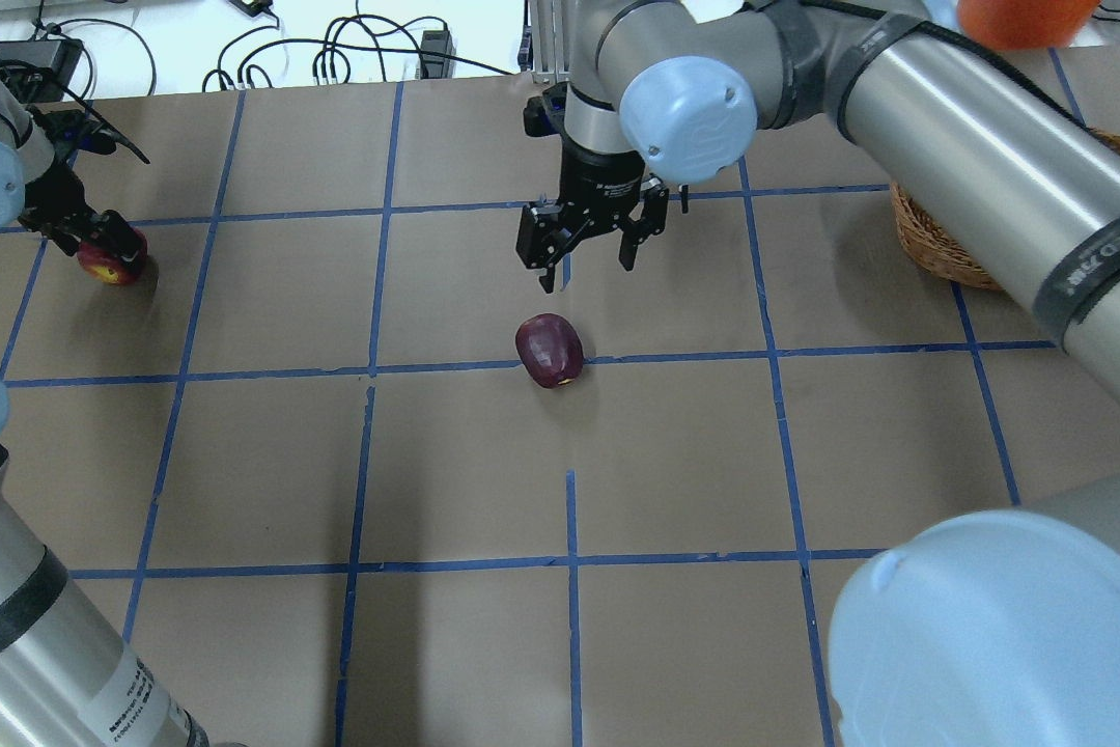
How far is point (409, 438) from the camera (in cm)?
86.0
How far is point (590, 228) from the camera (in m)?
0.675
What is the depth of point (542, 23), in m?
0.975
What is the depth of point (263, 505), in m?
0.830
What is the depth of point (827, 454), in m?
0.824
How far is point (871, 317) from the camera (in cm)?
88.3
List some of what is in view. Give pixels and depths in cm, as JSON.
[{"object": "black power adapter", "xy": [431, 66], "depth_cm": 116.9}]
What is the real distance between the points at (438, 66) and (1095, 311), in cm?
106.7
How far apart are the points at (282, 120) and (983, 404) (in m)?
1.019
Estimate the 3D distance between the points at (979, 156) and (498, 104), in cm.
80.6
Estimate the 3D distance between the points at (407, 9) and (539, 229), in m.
0.833
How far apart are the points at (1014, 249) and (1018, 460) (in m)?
0.567
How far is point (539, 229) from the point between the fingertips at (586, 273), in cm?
10.9
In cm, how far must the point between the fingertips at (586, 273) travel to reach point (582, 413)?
18.3
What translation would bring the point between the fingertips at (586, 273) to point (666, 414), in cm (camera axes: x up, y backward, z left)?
-15.2, -9.4, -9.8
